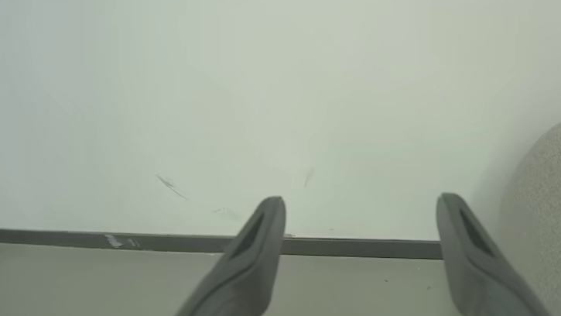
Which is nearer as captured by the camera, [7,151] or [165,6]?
[165,6]

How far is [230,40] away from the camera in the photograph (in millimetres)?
487

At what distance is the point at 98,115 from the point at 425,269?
568mm

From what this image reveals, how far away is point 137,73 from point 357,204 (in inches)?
14.19

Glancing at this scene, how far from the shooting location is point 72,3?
52.0cm

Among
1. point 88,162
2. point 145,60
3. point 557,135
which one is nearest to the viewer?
point 557,135

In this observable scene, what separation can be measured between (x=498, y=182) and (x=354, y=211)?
8.57 inches

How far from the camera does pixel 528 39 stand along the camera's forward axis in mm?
377

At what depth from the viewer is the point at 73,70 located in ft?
1.925

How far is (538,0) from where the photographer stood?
0.355m

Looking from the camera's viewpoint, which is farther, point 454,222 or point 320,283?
point 320,283

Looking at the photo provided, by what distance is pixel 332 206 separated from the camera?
23.89 inches

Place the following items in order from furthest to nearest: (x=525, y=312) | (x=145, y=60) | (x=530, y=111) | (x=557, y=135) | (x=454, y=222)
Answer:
1. (x=145, y=60)
2. (x=530, y=111)
3. (x=557, y=135)
4. (x=454, y=222)
5. (x=525, y=312)

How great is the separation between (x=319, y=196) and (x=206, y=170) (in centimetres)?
18.2

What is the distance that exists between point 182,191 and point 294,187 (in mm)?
202

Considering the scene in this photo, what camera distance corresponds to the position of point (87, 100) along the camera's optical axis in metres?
0.615

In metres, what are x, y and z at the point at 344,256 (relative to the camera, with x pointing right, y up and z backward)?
(0.116, -0.176, -0.669)

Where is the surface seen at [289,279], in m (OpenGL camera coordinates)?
(0.017, -0.210, -0.659)

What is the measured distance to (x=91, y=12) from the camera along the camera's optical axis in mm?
521

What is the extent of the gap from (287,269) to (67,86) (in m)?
0.438

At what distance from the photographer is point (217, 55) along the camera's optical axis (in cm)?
50.5

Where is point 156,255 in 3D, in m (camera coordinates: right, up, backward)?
(-0.242, -0.194, -0.796)
